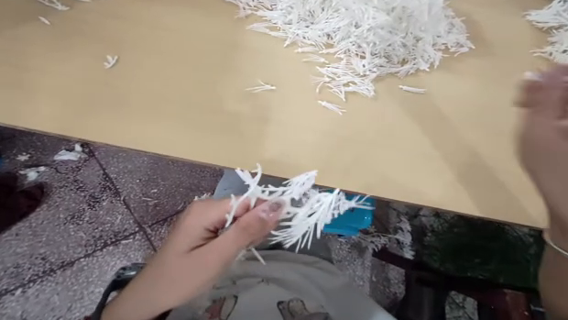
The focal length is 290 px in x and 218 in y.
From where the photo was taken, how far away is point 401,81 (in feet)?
1.123

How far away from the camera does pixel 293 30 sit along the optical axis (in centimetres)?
31.5

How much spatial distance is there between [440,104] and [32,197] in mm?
1122

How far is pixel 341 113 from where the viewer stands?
1.007ft

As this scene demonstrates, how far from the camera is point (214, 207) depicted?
0.183 m

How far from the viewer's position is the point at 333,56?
0.325m

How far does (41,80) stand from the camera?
0.238 meters

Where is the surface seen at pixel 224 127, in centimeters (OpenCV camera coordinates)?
(-5.8, -4.2, 27.2)

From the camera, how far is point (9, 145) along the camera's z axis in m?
0.912

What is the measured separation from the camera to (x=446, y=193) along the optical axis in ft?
1.032

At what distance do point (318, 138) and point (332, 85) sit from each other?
0.082 m

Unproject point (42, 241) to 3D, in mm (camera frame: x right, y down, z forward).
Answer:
(-721, 316, 861)

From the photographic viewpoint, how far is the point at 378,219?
46.42 inches

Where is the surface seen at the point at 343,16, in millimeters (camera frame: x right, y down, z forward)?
(65, -208, 294)

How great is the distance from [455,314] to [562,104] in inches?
49.22

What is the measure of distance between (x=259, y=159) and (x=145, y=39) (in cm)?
20.6
